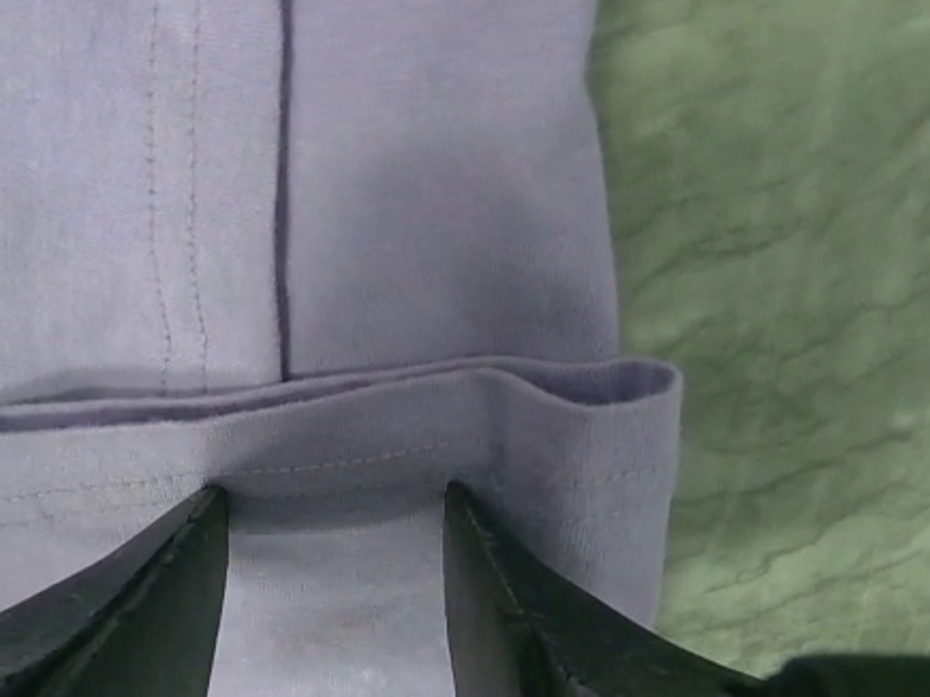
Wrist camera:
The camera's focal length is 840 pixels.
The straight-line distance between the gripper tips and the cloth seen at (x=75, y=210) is 7 cm.
